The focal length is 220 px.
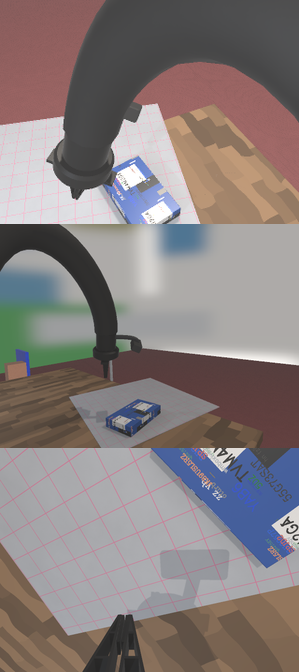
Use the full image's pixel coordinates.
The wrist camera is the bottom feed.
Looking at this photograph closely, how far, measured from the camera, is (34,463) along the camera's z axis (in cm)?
23.9

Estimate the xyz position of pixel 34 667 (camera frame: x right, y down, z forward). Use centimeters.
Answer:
(-23.0, 21.6, 43.2)

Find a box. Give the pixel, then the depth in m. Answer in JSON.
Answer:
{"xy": [246, 493], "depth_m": 0.171}

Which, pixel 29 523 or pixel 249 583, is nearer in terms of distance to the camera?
pixel 249 583

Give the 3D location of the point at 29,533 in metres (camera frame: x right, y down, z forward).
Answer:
(-0.159, -0.035, 0.284)

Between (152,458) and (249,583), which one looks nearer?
(152,458)

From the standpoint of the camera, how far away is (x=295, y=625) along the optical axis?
0.791ft

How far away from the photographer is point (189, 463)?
172 millimetres

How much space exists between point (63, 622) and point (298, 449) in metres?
0.356

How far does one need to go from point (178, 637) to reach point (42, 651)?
266 mm

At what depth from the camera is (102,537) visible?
0.843 ft

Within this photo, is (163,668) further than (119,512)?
Yes

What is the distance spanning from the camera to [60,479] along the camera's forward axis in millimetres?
239

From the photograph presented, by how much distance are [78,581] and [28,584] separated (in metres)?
0.094

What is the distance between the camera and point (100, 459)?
218mm

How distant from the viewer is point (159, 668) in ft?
1.095

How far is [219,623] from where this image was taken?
26.7 cm

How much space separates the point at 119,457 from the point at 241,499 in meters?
0.122
